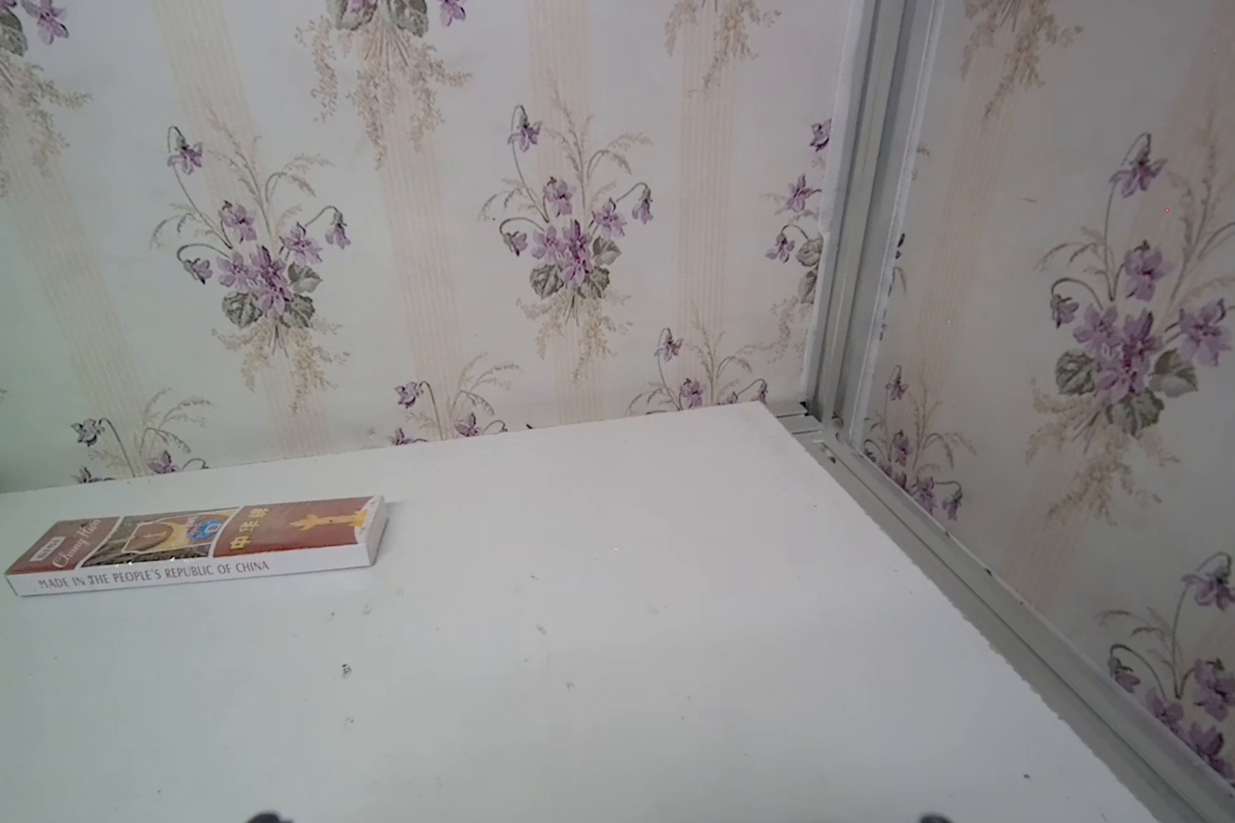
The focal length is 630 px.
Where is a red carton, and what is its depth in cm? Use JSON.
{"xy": [259, 539], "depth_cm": 35.2}
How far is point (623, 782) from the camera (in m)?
0.241
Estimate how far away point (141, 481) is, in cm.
44.2
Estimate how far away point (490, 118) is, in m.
0.424
